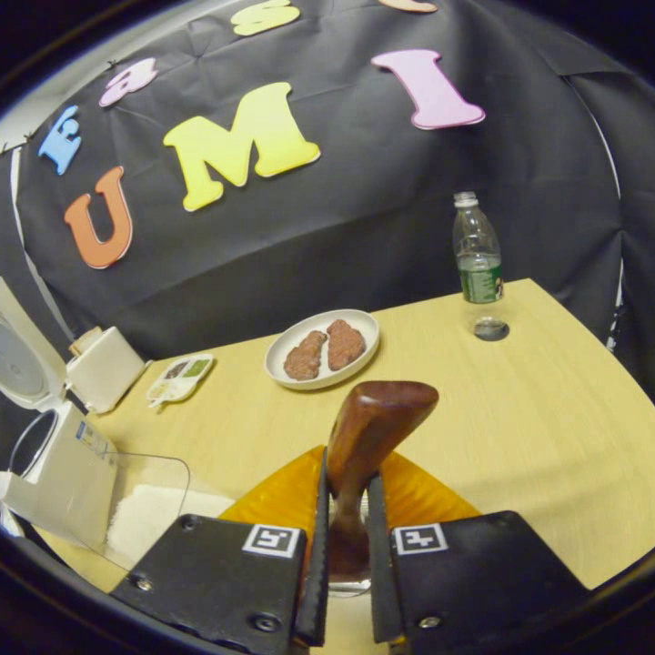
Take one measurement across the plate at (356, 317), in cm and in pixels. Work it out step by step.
Actual size ≈ 19.8 cm
Edge pixels: (266, 369), (379, 331)
Size in pixels = √((379 - 266)² + (369 - 331)²) = 119 px
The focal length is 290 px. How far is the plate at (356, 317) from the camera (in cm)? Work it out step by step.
Depth = focal length × actual size / size in pixels = 290 × 19.8 / 119 = 48.3 cm
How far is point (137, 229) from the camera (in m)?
0.597
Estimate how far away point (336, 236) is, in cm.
58.9
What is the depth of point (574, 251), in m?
0.535
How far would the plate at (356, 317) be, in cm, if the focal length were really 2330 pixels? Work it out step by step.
Depth = focal length × actual size / size in pixels = 2330 × 19.8 / 119 = 387.7 cm
